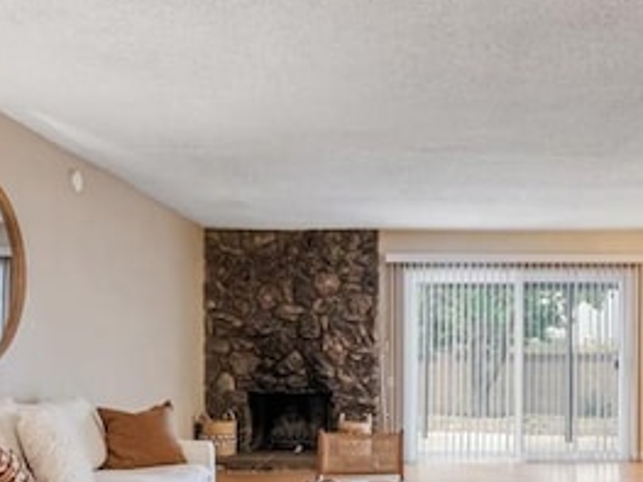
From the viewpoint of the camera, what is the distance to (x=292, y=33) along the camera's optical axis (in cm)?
333

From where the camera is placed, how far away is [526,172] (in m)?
5.55

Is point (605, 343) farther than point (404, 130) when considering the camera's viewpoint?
Yes

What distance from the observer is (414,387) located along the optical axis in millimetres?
8458

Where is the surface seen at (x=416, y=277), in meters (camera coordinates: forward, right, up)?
(8.59, 1.04, -0.39)

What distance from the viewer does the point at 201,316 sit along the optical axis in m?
8.80

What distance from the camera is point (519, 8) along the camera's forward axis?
292cm

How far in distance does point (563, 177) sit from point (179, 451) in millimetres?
3219

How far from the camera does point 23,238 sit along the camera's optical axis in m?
4.91

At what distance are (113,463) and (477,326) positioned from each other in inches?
177

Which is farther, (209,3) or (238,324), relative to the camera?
(238,324)

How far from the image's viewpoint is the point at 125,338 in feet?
21.6

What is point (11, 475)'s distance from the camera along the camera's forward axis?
3.47m

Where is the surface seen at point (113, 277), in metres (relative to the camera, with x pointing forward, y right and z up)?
(6.37, -1.49, -0.30)

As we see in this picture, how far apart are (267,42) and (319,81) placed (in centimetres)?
49

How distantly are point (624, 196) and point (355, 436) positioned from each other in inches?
116

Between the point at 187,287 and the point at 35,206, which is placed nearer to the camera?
the point at 35,206

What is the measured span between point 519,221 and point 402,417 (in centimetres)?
247

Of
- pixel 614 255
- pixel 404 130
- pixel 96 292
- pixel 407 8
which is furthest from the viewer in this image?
pixel 614 255

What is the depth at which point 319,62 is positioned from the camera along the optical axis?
363 centimetres

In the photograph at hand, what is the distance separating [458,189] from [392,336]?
2.73 meters

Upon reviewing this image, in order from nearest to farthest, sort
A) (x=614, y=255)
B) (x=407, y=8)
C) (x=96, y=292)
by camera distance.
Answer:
(x=407, y=8) → (x=96, y=292) → (x=614, y=255)

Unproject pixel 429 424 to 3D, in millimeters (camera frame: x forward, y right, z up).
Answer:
(8425, 1154, -1981)
